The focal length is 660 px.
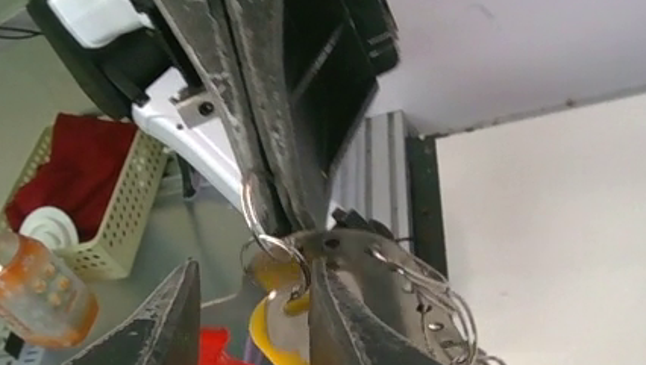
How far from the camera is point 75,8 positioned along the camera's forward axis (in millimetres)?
475

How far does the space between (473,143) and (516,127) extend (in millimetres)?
50

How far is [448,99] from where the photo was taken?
2.771 ft

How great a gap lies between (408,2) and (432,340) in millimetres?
641

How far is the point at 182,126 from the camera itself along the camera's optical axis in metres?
0.547

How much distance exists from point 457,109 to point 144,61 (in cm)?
44.3

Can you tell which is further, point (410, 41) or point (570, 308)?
point (410, 41)

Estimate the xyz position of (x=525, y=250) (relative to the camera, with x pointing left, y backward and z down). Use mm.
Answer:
(-196, -660, 67)

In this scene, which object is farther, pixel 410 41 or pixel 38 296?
pixel 410 41

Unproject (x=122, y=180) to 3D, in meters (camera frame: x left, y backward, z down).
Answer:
(0.261, -0.827, -0.002)

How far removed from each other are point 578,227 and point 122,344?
0.629 metres

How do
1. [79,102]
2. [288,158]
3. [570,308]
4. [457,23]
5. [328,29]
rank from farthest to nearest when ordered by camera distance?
[79,102], [457,23], [570,308], [328,29], [288,158]

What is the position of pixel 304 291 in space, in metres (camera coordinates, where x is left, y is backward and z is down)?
(0.005, -0.151, 0.025)

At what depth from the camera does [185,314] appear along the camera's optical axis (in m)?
0.112

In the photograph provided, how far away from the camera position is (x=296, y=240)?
15.0 cm

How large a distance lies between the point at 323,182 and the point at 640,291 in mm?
516

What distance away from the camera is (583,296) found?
60.9 cm

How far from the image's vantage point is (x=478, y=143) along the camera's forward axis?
2.554ft

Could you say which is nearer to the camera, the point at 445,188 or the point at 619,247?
the point at 619,247

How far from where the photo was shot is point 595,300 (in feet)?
1.974

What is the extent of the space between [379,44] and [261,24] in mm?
57

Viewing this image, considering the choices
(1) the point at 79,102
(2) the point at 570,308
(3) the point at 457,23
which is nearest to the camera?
(2) the point at 570,308

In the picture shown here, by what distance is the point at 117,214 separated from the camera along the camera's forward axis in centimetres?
81.3
